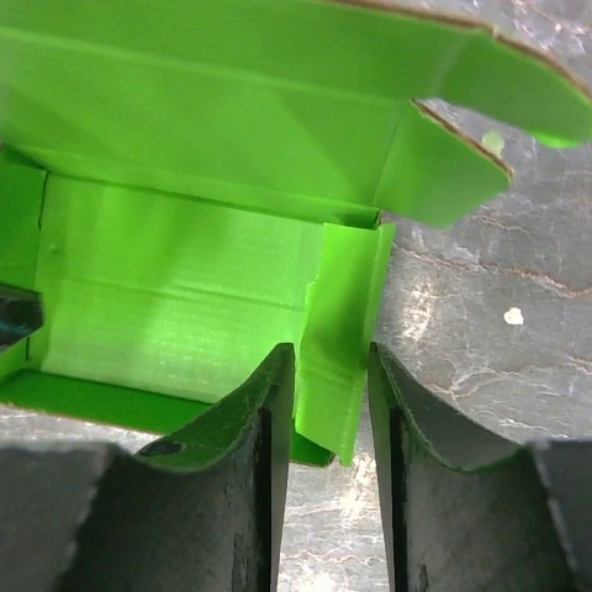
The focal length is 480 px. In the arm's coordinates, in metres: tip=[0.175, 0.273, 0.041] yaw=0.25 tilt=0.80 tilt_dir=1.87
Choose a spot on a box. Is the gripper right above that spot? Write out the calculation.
Box: at (157, 184)
Spot straight below the gripper: (330, 353)
Offset right in the image ≈ -0.058 m
Offset up in the image ≈ 0.055 m
Image right, in the arm's axes = (cos(yaw), sin(yaw)) = (cos(0.25), sin(0.25)) = (0.969, 0.247)
Image up, in the arm's axes = (-sin(yaw), cos(yaw)) = (-0.247, 0.969)
Move = offset right × image right + offset up × image up = -0.058 × (0.969, 0.247) + 0.055 × (-0.247, 0.969) = (-0.070, 0.039) m
Goal = tip + move = (0.175, 0.273) + (-0.070, 0.039) = (0.105, 0.312) m
Length of the move = √((-0.070)² + 0.039²) = 0.080 m
Lined up (within 0.02 m)? 0.080 ≥ 0.02, so no
